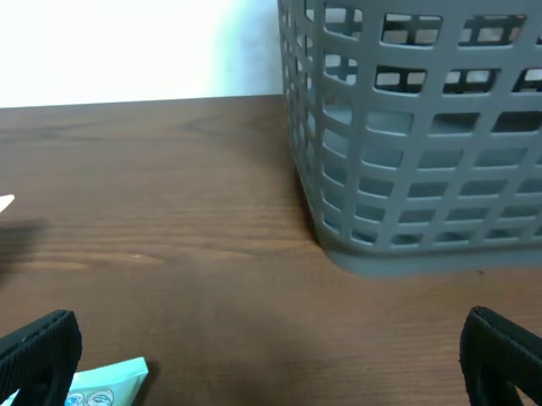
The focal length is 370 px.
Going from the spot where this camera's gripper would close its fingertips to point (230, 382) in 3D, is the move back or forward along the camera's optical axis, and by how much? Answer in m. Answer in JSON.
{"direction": "forward", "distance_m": 0.131}

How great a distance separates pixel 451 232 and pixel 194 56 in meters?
0.44

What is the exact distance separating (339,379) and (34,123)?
0.52 m

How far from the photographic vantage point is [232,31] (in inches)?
20.67

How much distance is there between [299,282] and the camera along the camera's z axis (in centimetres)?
29.1

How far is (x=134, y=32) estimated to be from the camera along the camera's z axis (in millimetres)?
510

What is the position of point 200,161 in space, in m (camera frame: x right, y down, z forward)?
(-0.084, -0.048, 0.429)

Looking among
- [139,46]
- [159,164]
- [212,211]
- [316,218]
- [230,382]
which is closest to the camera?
[230,382]

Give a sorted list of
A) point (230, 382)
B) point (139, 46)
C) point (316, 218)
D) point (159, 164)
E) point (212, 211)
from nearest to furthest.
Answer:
1. point (230, 382)
2. point (316, 218)
3. point (212, 211)
4. point (159, 164)
5. point (139, 46)

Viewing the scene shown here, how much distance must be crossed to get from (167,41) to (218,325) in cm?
43.1

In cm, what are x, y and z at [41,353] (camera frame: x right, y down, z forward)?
(-5.2, 3.4, 8.0)

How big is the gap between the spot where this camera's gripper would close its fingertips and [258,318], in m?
0.18

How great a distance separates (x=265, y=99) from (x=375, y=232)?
1.263 feet

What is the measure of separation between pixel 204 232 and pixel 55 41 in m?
0.39

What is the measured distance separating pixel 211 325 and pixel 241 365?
3.7 centimetres

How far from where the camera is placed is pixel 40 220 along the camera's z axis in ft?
1.12

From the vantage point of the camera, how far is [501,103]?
16.4cm

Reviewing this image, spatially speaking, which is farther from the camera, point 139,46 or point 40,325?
point 139,46

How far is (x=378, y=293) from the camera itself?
0.931 ft

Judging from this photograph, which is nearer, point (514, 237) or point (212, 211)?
point (514, 237)

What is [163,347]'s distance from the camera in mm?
243

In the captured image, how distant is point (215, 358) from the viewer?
0.784 feet

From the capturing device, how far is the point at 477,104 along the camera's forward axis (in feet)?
0.56

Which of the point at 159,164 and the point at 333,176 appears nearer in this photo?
the point at 333,176

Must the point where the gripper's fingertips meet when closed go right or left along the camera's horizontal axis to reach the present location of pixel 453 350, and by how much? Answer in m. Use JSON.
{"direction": "right", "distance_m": 0.049}

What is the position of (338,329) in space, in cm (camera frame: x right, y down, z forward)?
(4.6, 8.9, 25.8)

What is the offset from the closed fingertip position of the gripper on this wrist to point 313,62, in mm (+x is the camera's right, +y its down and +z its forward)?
(28, -109, 101)
